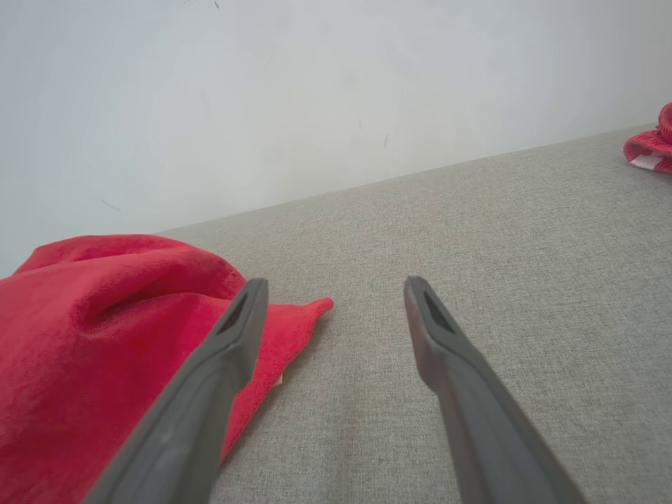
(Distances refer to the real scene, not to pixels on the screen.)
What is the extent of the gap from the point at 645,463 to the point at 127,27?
2.283 ft

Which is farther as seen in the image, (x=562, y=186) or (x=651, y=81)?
(x=651, y=81)

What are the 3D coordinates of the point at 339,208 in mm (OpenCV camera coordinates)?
(4, -45, 354)

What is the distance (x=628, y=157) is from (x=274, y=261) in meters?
0.297

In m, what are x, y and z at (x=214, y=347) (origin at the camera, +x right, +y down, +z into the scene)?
(-0.028, 0.022, 0.079)

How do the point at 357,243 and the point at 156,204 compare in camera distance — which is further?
the point at 156,204

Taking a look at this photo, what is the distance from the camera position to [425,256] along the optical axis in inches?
9.43

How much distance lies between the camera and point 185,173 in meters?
0.610

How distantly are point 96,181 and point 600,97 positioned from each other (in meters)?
0.842

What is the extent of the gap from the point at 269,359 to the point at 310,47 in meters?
0.444

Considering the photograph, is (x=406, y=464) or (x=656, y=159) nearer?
(x=406, y=464)

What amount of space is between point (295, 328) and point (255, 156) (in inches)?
17.46

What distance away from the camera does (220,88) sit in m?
0.519

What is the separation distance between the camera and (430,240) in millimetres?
253

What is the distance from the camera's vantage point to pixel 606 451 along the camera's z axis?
0.401 feet

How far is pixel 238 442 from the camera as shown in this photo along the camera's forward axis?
0.567ft

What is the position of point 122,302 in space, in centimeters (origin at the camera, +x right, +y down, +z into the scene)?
(-10.8, 2.6, 17.5)

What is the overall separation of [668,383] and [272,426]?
178 mm

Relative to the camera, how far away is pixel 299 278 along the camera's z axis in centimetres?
26.5

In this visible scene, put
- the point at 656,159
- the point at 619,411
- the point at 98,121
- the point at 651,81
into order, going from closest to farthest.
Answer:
the point at 619,411 → the point at 656,159 → the point at 651,81 → the point at 98,121

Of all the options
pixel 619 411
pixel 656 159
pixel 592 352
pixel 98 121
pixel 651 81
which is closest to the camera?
pixel 619 411

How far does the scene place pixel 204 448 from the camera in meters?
0.064

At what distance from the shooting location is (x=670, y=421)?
0.122 metres
